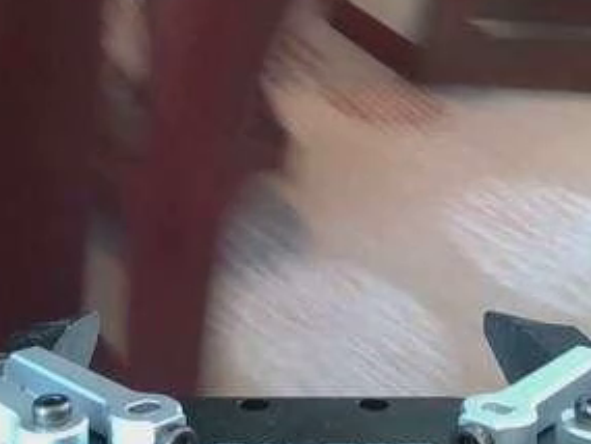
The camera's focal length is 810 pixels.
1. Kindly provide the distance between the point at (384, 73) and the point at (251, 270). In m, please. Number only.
0.95
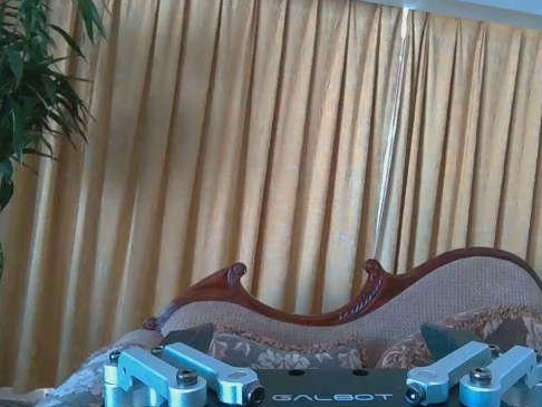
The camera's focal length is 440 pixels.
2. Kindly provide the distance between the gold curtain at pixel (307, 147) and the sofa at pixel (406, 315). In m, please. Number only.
1.05
